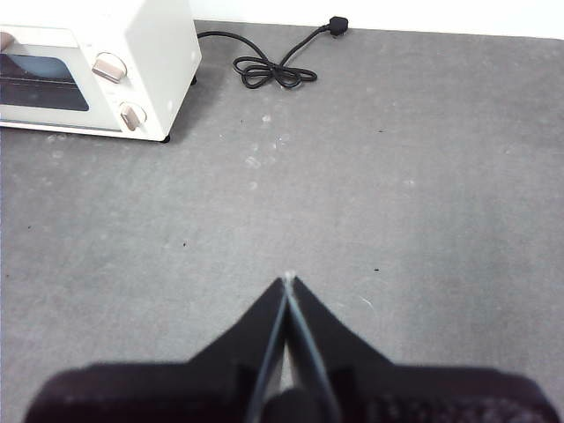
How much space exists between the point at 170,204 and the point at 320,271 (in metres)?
0.230

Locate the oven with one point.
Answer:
[97,66]

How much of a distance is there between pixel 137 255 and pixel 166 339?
0.398 ft

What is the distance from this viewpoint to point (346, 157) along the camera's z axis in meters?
0.601

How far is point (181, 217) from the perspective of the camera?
0.543 m

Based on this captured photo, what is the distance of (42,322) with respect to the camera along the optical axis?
1.511 ft

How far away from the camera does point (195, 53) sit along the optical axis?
656 millimetres

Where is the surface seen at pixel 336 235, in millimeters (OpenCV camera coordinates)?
(62, 34, 524)

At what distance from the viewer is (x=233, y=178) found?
58.1cm

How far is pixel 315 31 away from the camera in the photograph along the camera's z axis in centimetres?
76.1

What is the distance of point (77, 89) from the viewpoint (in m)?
0.529

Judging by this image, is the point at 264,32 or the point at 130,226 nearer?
the point at 130,226

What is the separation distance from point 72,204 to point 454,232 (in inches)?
20.48

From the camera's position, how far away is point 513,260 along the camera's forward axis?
49.8cm

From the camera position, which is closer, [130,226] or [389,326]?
[389,326]

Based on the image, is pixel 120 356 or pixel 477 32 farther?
pixel 477 32

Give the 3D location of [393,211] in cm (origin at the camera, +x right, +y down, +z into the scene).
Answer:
(14.3, 0.1, 54.4)

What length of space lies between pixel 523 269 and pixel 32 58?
2.172 feet
